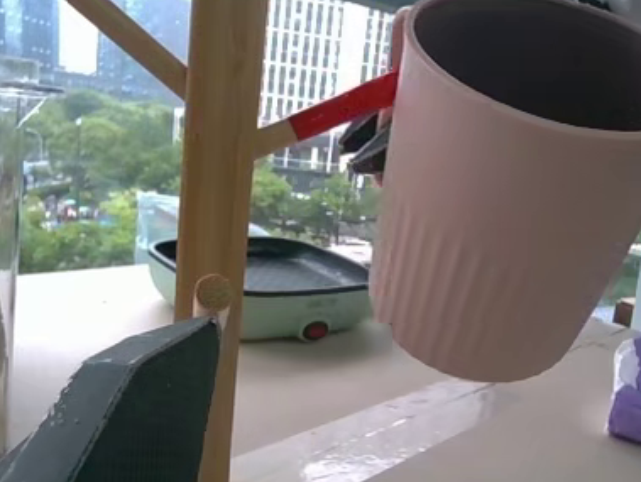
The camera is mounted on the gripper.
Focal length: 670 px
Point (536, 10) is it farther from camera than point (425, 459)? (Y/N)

N

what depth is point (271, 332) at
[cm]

51.0

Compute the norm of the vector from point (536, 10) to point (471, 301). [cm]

8.7

